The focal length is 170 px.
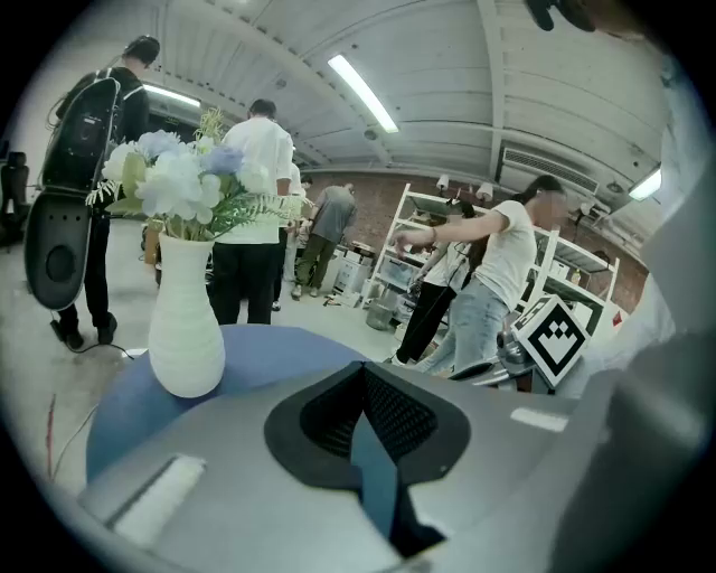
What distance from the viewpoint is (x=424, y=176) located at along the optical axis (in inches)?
100.38

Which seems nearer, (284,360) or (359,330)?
(284,360)

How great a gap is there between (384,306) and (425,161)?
2.715 meters

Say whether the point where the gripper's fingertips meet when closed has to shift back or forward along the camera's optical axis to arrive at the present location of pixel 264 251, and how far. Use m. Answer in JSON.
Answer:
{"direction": "forward", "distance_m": 0.663}

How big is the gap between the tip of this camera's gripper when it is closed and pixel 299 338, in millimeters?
298

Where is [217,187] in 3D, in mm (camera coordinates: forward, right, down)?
(96, -110, -74)

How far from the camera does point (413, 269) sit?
6.640 feet

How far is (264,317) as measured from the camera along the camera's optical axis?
0.909 m

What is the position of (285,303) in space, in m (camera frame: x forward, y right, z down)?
(1.782, -0.831, 0.234)

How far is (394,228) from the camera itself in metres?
2.273

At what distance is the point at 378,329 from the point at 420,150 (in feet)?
9.669

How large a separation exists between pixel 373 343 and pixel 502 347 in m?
1.604

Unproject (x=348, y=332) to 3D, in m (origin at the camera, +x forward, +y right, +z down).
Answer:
(1.710, -0.122, 0.522)

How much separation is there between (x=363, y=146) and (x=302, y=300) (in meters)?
3.085

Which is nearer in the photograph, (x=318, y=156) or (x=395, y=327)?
(x=395, y=327)

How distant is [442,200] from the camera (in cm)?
187.2

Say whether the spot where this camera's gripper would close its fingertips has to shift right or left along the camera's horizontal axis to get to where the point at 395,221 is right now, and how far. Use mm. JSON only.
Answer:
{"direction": "right", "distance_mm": 479}

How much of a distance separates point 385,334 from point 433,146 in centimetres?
289.7

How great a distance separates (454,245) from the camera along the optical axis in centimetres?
115.2

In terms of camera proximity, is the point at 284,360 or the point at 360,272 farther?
the point at 360,272

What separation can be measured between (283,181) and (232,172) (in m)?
0.744

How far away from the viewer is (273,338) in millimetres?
322

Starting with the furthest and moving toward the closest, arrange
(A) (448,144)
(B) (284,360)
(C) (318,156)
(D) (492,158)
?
(C) (318,156)
(A) (448,144)
(D) (492,158)
(B) (284,360)

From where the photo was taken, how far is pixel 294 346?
1.074 ft

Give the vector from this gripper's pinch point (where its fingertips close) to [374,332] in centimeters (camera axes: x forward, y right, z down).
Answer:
(180.2, 15.5, 53.1)

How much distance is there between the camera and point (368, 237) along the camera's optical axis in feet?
10.246

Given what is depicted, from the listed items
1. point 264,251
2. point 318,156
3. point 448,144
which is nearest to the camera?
point 264,251
